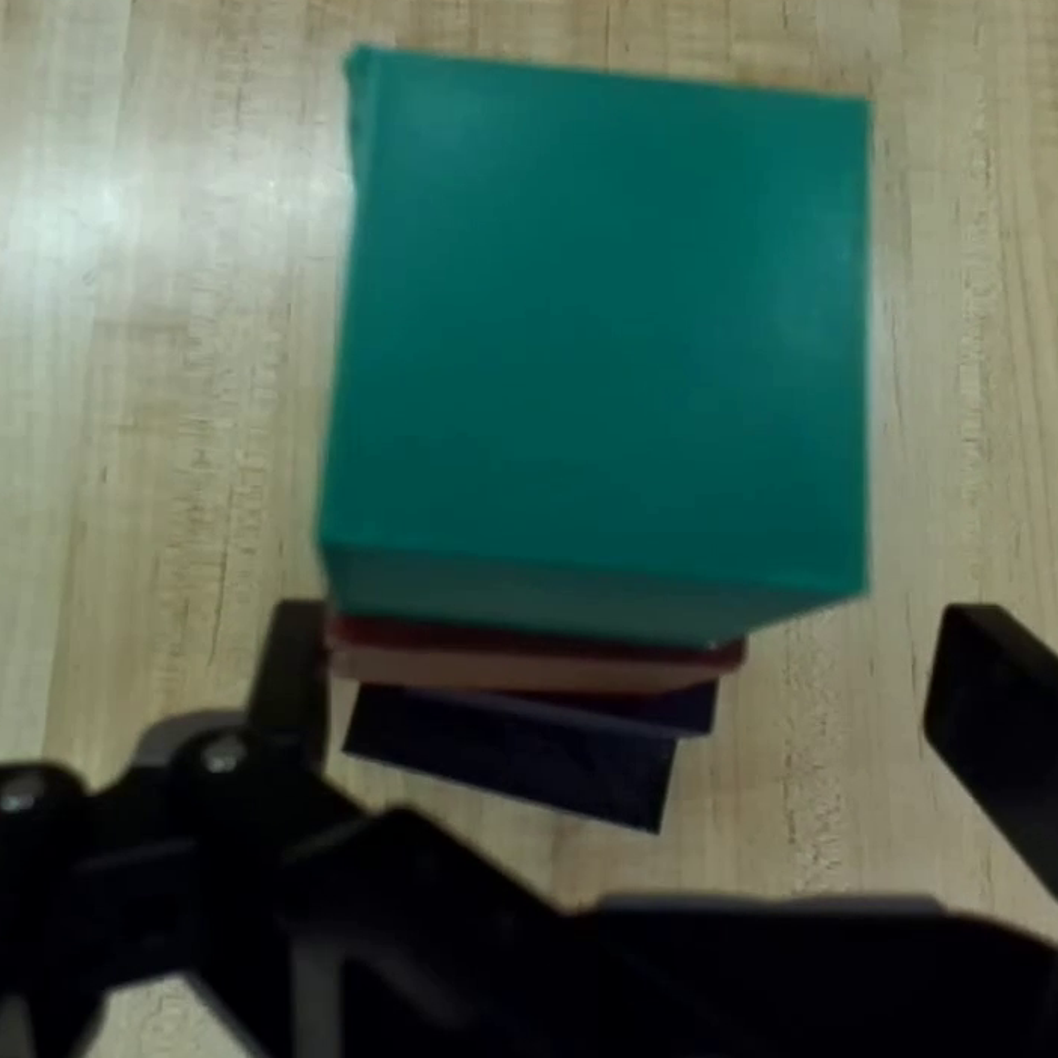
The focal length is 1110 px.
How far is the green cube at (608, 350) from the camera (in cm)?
9.2
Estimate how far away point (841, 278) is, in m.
0.093
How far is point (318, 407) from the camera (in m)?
0.312
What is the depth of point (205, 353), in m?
0.314
